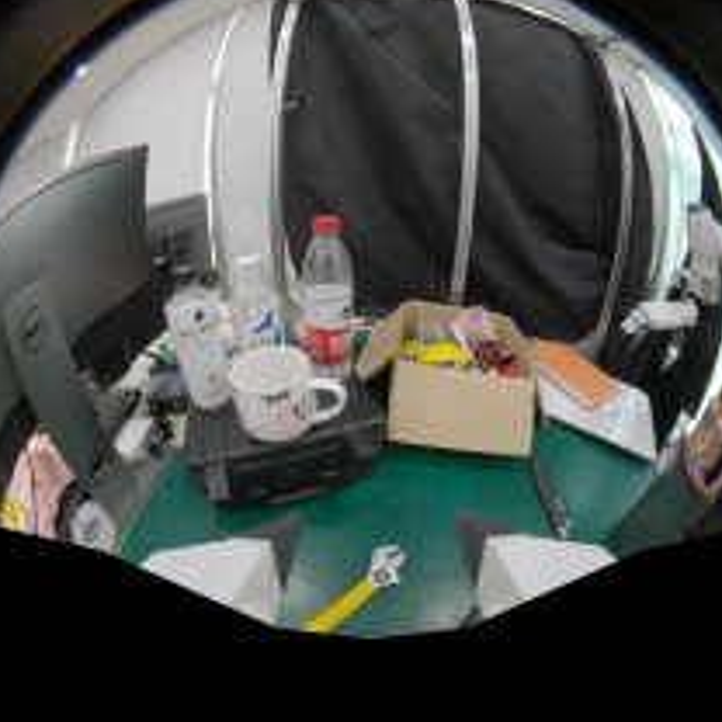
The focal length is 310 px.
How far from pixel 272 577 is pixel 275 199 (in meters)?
0.803

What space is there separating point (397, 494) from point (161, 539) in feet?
1.202

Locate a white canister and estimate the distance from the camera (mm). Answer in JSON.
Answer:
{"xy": [199, 348], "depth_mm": 327}

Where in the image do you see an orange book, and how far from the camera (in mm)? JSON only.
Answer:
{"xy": [577, 376], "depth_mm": 589}

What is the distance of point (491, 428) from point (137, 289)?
2.159ft

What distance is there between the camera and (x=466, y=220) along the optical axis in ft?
2.075

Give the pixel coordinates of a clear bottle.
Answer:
[251, 303]

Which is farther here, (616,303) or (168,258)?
(616,303)

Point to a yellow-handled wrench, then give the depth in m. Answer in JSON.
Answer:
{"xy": [359, 591], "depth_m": 0.276}

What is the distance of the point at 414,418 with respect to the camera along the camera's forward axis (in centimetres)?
45.1

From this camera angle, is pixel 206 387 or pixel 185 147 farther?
pixel 185 147

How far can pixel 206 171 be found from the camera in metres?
1.108

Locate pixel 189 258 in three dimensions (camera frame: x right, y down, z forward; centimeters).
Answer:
(-38.6, -23.0, 57.3)

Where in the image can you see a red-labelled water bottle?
[328,300]

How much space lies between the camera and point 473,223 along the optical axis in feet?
2.163

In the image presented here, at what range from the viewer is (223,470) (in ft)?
0.979

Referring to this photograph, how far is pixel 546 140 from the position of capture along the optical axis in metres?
0.505

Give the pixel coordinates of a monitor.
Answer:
(60, 307)

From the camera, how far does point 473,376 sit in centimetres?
45.6

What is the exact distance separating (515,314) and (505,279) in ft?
0.358

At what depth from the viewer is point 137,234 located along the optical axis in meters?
0.397

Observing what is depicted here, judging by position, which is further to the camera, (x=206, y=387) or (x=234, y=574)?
(x=206, y=387)

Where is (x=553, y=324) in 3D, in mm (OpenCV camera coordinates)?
(552, -108, 743)
